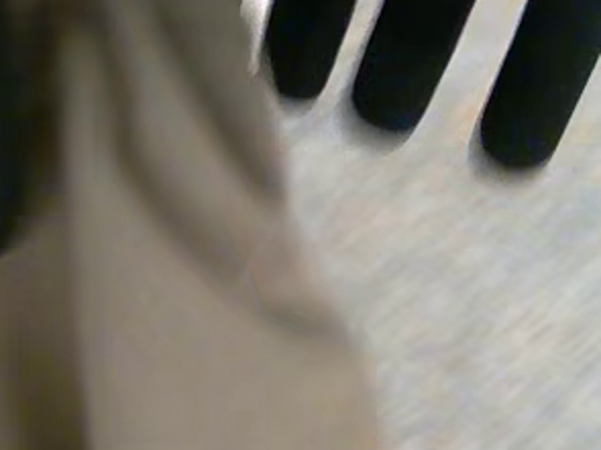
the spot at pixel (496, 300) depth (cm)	59
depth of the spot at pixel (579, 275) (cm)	57
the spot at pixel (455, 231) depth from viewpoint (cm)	64
